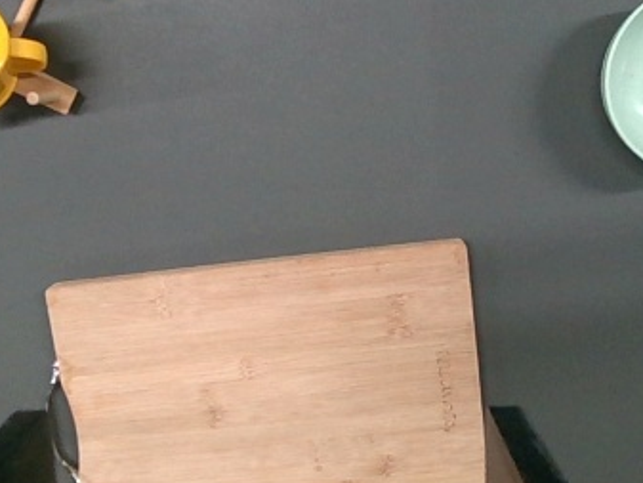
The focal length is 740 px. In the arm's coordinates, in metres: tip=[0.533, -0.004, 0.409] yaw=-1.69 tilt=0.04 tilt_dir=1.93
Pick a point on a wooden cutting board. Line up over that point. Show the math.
Wooden cutting board: pixel (289, 401)
Going straight down, the gripper lands at: (325, 199)
Error right in the picture ≈ -0.032 m
Error up in the picture ≈ -0.161 m
Picture right, in the arm's axes = (cos(yaw), sin(yaw)) = (cos(-1.69), sin(-1.69)) = (-0.119, -0.993)
Picture up, in the arm's axes = (-sin(yaw), cos(yaw)) = (0.993, -0.119)
Move = error right × picture right + error up × picture up = -0.032 × (-0.119, -0.993) + (-0.161) × (0.993, -0.119) = (-0.156, 0.051) m
Goal = tip + move = (0.533, -0.004) + (-0.156, 0.051) = (0.377, 0.047) m
Distance to move = √((-0.156)² + 0.051²) = 0.164 m
Lined up before the move (within 0.02 m)? 0.164 ≥ 0.02, so no
